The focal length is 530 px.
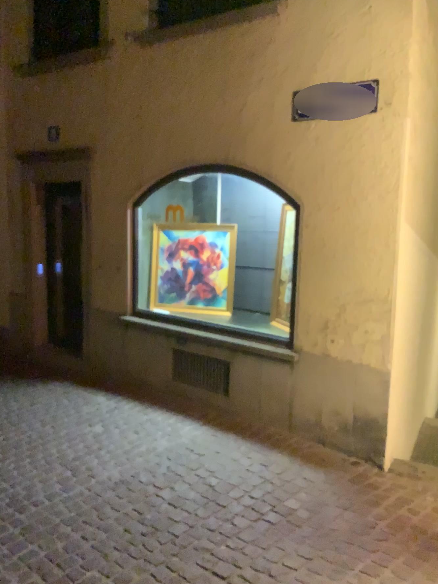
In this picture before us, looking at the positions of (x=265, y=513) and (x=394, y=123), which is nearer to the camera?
(x=265, y=513)

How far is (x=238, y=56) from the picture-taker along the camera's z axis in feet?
13.8

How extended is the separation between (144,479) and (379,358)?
1.77 meters

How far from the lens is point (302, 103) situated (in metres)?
3.85

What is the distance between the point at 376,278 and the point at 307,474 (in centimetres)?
139

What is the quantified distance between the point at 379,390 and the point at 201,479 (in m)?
1.35

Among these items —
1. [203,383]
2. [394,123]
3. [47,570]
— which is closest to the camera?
[47,570]

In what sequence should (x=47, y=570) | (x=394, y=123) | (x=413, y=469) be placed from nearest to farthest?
(x=47, y=570) → (x=394, y=123) → (x=413, y=469)

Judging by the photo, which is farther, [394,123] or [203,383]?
[203,383]

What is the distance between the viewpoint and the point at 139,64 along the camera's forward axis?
486cm

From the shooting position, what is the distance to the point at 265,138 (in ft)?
13.5

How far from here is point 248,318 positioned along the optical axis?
491cm

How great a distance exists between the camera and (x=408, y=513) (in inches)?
121

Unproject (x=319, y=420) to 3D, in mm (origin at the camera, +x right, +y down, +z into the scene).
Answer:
(761, 965, 4029)

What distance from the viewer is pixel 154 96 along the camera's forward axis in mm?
4801

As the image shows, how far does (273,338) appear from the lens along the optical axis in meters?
4.26

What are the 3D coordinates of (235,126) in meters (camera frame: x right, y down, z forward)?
(0.14, -1.34, 4.28)

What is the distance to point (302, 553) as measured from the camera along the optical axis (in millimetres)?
2713

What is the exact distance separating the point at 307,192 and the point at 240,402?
1.83 meters

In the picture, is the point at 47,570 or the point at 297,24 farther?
the point at 297,24

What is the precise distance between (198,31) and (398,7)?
174 cm

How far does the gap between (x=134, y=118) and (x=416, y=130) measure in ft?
8.25

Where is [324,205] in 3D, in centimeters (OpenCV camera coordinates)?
(76, -63, 383)
